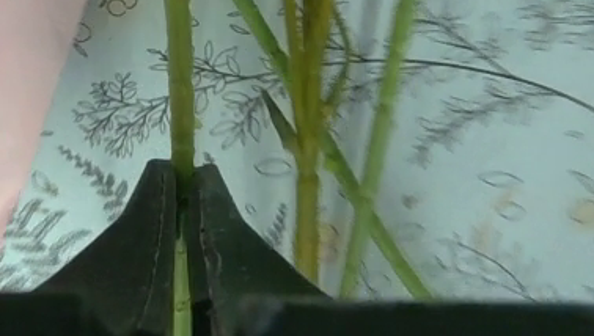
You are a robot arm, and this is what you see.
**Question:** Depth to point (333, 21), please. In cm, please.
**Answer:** The depth is 18.8 centimeters.

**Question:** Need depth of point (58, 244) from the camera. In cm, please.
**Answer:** Estimated at 20.6 centimeters.

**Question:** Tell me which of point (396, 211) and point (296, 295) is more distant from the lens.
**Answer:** Point (396, 211) is deeper.

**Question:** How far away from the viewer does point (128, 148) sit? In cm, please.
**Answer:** Approximately 19.6 centimeters.

